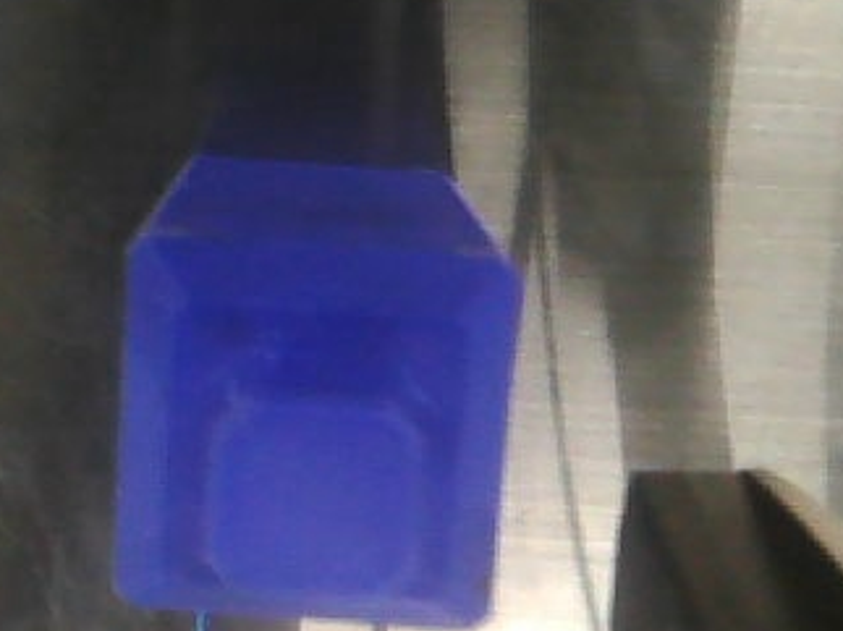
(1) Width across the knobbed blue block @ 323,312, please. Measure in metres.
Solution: 0.043
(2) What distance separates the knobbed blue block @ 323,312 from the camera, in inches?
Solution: 5.8
